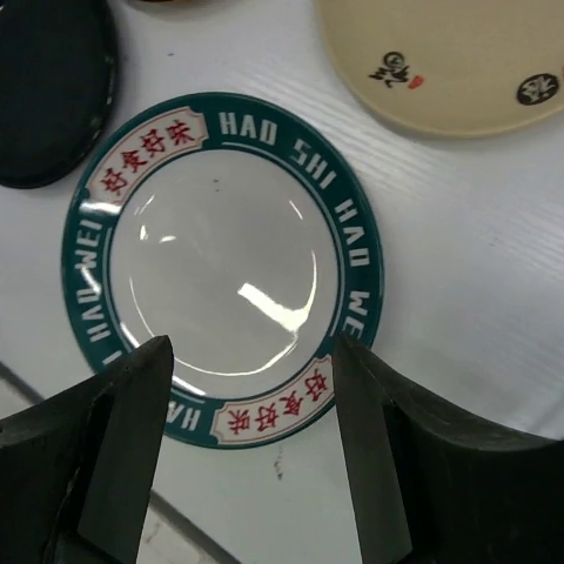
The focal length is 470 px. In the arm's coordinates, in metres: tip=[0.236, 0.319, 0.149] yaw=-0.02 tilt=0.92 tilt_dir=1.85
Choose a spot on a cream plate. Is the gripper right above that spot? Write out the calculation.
Cream plate: pixel (442, 67)
Where the gripper would land: (332, 317)
Gap right in the image ≈ 0.058 m
Gap up in the image ≈ 0.124 m
Image right, in the arm's axes = (cos(yaw), sin(yaw)) = (cos(-0.02), sin(-0.02)) = (1.000, -0.020)
Image up, in the arm's axes = (-sin(yaw), cos(yaw)) = (0.020, 1.000)
Move = gap right · image right + gap up · image up = 0.058 · (1.000, -0.020) + 0.124 · (0.020, 1.000) = (0.060, 0.123) m
Target = tip + move = (0.236, 0.319) + (0.060, 0.123) = (0.296, 0.442) m
Length of the move = √(0.060² + 0.123²) = 0.137 m
Lined up (within 0.02 m)? 0.137 ≥ 0.02, so no
